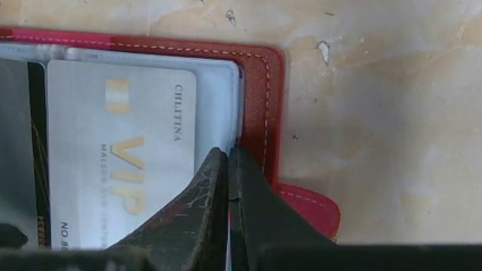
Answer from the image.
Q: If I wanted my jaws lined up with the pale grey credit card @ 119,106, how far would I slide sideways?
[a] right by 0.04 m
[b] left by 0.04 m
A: [b]
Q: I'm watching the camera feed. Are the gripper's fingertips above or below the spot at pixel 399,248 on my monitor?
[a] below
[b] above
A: [b]
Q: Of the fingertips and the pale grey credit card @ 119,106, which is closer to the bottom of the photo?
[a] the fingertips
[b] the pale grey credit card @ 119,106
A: [a]
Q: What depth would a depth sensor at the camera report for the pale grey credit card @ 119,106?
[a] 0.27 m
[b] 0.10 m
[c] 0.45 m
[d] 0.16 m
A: [d]
